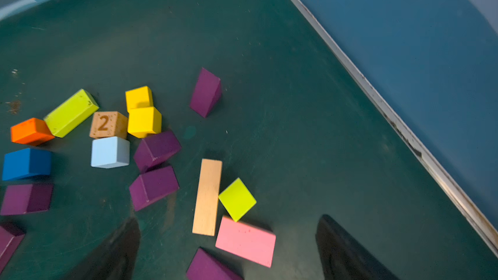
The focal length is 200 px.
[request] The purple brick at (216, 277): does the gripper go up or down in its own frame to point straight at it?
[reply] The gripper should go down.
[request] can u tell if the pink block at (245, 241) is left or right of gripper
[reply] Hmm, right.
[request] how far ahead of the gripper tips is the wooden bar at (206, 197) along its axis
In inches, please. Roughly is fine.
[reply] Roughly 4 in.
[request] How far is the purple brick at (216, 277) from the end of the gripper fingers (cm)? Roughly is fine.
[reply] Approximately 14 cm.
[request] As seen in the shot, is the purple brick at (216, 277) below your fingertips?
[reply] Yes.
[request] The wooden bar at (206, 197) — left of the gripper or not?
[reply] Yes
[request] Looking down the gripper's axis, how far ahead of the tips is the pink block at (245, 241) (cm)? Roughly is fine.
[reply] Approx. 7 cm.
